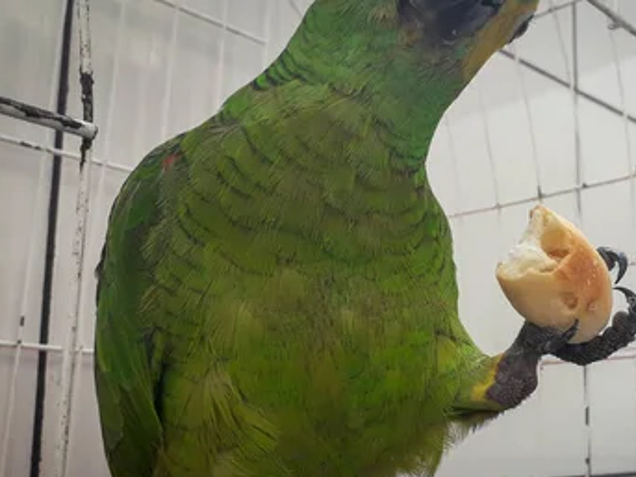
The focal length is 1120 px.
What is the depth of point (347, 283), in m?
0.34
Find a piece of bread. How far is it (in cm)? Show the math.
Pixel: (557, 277)
Edges: (527, 223), (596, 335)
Apparent size = √((596 − 527)² + (335 − 223)²) = 132 px
Actual size ≈ 3.8 cm
Depth = focal length × actual size ÷ apparent size = 1120 × 3.8 ÷ 132 = 32.2 cm
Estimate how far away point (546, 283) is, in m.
0.32
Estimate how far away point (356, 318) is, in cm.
34.3
